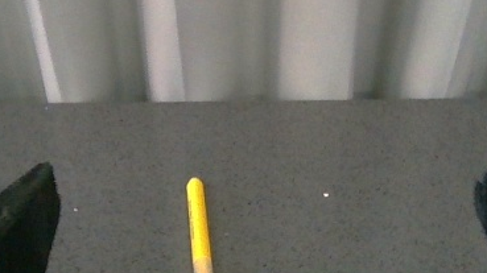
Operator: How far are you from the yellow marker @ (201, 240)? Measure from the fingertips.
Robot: Approx. 367 millimeters
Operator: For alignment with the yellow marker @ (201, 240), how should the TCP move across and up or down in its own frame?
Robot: Left: 22 millimeters, down: 282 millimeters
